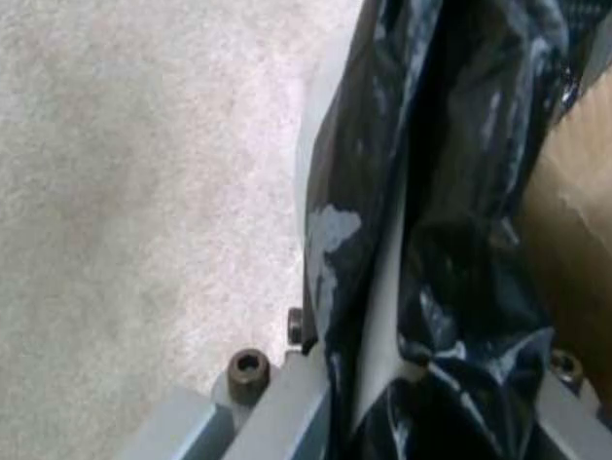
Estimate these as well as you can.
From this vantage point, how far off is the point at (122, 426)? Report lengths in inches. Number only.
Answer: 16.8
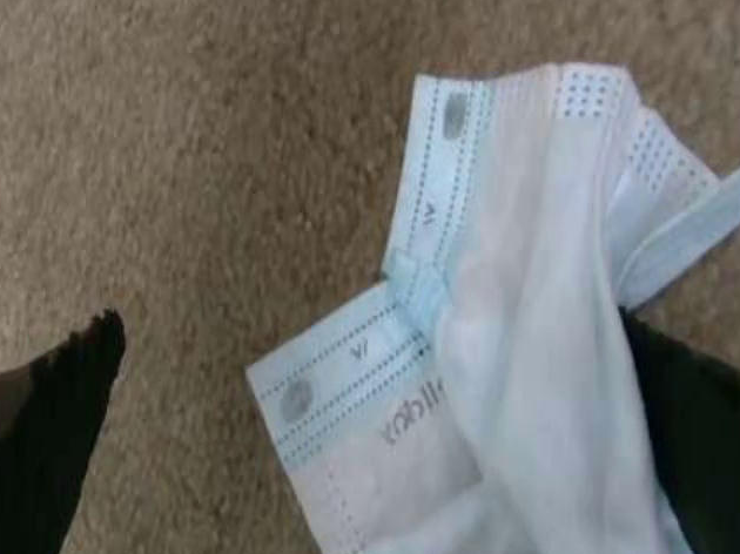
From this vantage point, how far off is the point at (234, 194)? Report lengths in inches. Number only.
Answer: 5.8
